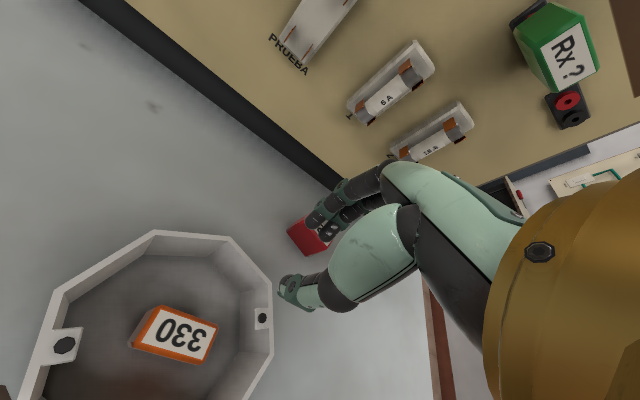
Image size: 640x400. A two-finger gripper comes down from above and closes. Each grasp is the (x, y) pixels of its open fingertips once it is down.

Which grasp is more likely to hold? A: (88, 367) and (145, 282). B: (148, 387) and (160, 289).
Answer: B

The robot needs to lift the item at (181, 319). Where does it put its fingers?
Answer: [[144, 379], [188, 299]]

